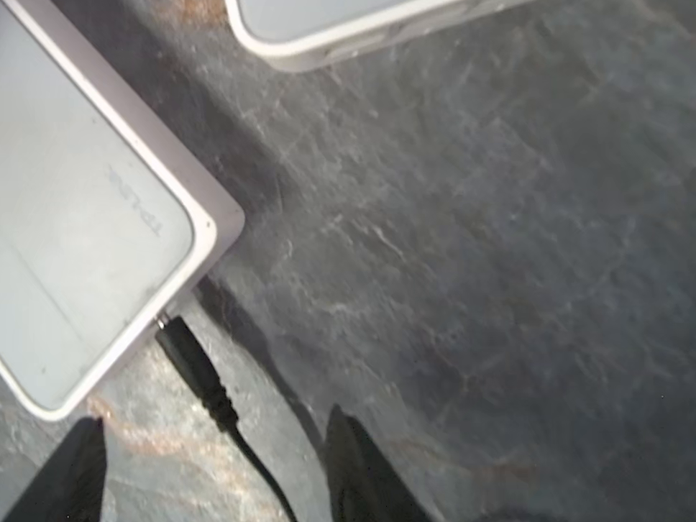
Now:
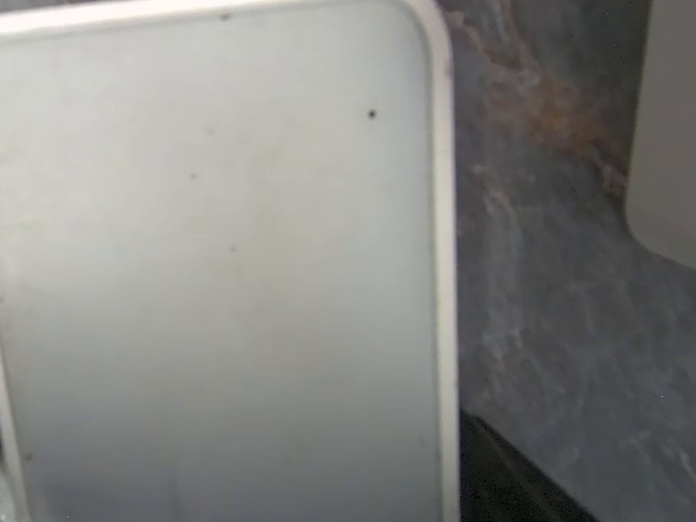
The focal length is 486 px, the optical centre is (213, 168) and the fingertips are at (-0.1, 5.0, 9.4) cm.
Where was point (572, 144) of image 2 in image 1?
[210, 18]
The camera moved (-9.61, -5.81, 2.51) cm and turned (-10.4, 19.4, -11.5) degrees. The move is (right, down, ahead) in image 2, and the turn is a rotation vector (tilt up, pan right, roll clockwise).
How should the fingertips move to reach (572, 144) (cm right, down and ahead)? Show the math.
Match in image 1: (210, 18)
Lens distortion: small
Corrected for the turn = (210, 18) rotated by (10.4, -19.4, 11.5) degrees = (77, -112)
Shift in x = 77 - 572 = -495 px
Pixels from centre = 77 - 213 = -136 px
Depth = (focal length * move right - pixels from centre * move ahead) / shift = (486 * (-9.61) - (-136) * 2.51) / (-495) = (-4670.46 - (-341.36)) / (-495) = -4329.1 / (-495) = 8.7 cm
Right of the camera = (x - centre x) * depth / focal length = (572 - 213) * 8.7 / 486 = 6.4 cm
Down from the camera = (y - centre y) * depth / focal length = (144 - 168) * 8.7 / 486 = -0.4 cm
From the fingertips = (right, down, depth) - fingertips = (6.4, -0.4, 8.7) - (-0.1, 5.0, 9.4) = (6.5, -5.4, -0.7) cm
Between the fingers? no
